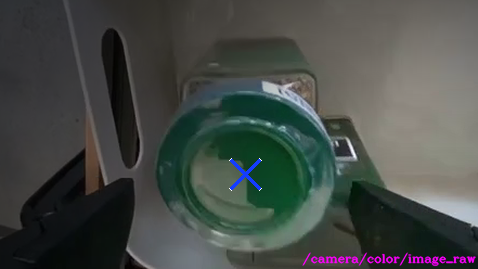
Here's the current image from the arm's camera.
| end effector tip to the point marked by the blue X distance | 2.6 centimeters. |
